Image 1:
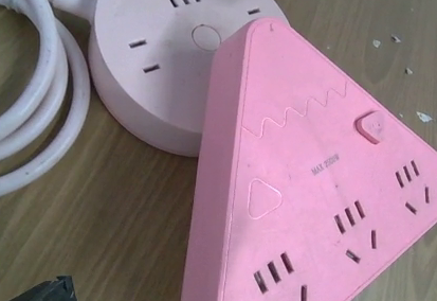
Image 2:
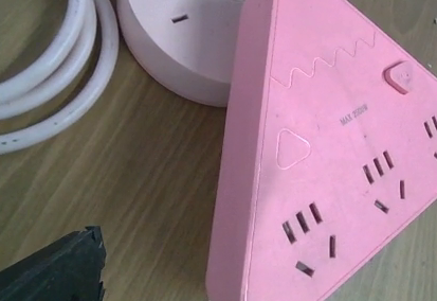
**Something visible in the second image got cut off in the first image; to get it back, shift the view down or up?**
Down.

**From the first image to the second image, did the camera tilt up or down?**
Down.

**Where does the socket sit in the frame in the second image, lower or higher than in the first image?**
Higher.

